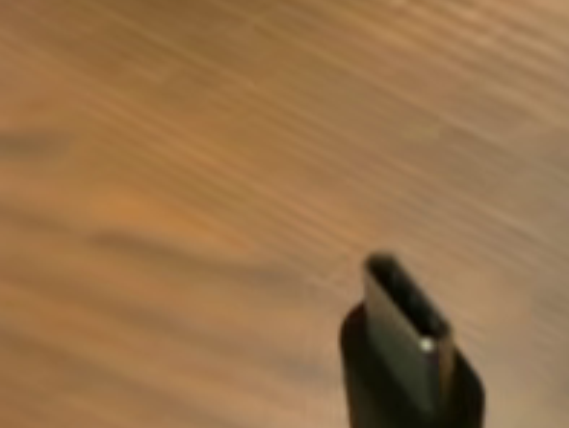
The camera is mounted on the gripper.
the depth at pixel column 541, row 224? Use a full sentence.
From the lens, pixel column 541, row 224 is about 18.7 cm away.
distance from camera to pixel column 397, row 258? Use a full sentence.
In camera coordinates, pixel column 397, row 258 has a depth of 20.3 cm.
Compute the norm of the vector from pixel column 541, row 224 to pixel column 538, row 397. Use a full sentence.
From pixel column 541, row 224 to pixel column 538, row 397 it is 3.8 cm.
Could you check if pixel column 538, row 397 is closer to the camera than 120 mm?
No
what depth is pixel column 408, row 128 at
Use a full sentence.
Pixel column 408, row 128 sits 19.8 cm from the camera.
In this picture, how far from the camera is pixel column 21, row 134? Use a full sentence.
Measured from the camera, pixel column 21, row 134 is 25.0 cm away.
